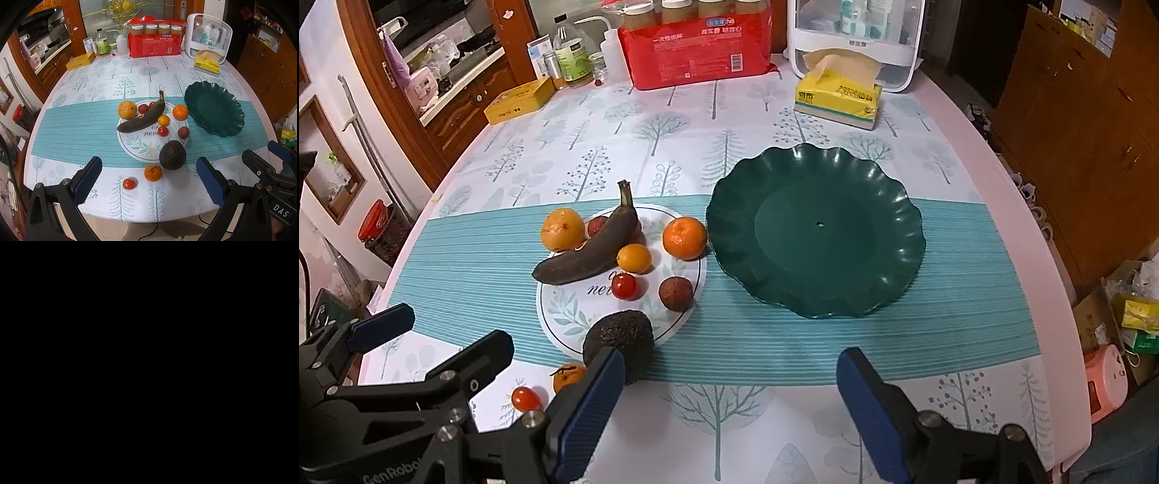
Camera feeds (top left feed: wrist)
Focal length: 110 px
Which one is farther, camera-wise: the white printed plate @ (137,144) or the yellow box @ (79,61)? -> yellow box
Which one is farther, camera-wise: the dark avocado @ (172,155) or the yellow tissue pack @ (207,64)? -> yellow tissue pack
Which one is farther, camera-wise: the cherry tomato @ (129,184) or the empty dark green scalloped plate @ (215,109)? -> empty dark green scalloped plate
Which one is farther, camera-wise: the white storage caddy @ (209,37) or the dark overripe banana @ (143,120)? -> white storage caddy
